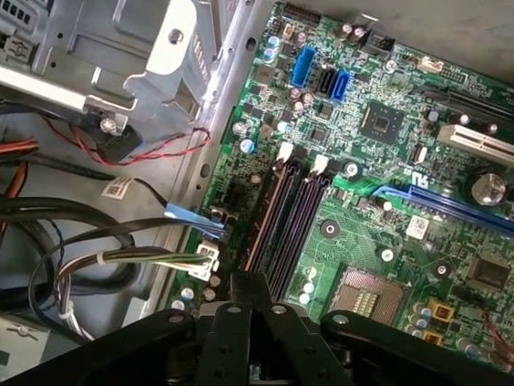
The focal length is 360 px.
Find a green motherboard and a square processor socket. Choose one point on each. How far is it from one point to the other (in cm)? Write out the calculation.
Green motherboard: at (359, 104), depth ≈ 21.9 cm
Square processor socket: at (363, 293), depth ≈ 22.6 cm
Offset across the image ≈ 11.8 cm
Depth offset = 22.6 - 21.9 = 0.7 cm
Total distance = sqrt(offset across the image^2 + depth offset^2) = sqrt(11.8^2 + 0.7^2) = 11.8 cm
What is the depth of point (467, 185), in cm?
21.9
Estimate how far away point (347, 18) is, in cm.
21.0
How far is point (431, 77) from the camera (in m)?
0.22
